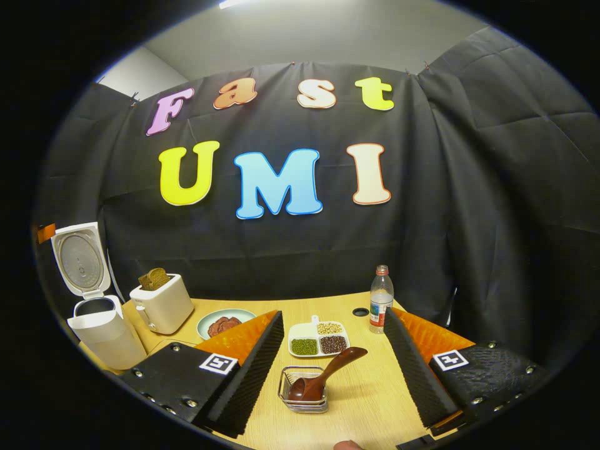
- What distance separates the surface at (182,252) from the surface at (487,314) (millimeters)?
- The distance is about 1236 millimeters.
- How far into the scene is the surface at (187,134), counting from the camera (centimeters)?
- I'd say 76.6 centimeters.
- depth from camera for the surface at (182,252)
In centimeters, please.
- Approximately 79.6 centimeters.
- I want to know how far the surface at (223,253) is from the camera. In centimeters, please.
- I'd say 79.7 centimeters.
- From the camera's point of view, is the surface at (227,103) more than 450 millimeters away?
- Yes.
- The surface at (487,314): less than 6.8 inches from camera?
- No.
